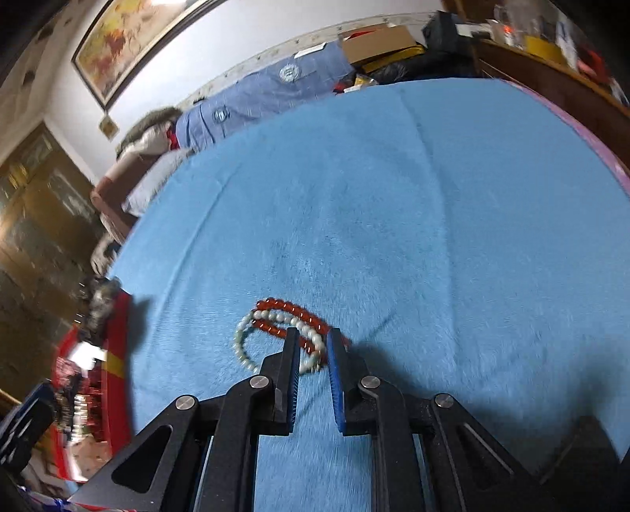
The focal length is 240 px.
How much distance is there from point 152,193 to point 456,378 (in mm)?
1677

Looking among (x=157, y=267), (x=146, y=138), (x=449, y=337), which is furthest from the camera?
(x=146, y=138)

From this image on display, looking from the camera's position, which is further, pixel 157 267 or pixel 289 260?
pixel 157 267

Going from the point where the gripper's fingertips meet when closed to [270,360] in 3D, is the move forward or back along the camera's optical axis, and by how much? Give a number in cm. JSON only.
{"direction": "back", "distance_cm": 3.8}

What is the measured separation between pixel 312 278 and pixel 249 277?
0.188ft

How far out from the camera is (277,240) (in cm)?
20.6

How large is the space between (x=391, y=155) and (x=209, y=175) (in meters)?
0.320

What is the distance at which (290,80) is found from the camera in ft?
3.521

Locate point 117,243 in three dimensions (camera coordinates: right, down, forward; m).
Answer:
(-1.674, -0.249, 1.599)

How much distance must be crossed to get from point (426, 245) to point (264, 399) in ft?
0.441

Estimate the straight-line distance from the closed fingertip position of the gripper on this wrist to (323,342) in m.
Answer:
0.009

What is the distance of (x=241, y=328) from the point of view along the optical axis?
0.164 meters

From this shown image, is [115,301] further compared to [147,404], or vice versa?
[115,301]

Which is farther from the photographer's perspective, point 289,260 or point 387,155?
point 387,155

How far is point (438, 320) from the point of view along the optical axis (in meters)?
0.118

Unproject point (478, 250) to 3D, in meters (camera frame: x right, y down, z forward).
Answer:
(0.109, -0.014, 0.129)

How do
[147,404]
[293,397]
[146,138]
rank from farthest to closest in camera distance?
[146,138]
[147,404]
[293,397]

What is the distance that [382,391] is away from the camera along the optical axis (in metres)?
0.071

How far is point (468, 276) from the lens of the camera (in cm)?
12.3

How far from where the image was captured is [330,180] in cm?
22.8

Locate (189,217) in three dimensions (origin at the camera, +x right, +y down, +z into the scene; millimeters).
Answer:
(-178, -82, 319)

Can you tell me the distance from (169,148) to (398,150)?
204.7 centimetres

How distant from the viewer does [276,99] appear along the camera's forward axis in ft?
3.814

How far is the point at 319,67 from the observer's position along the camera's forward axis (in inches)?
38.78

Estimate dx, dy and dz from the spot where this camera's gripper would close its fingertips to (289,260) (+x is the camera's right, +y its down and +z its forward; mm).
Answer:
(-17, -46, 57)

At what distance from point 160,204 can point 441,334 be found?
1.747 ft

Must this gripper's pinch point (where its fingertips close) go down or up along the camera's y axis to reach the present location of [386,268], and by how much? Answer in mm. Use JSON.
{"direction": "up", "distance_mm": 39}
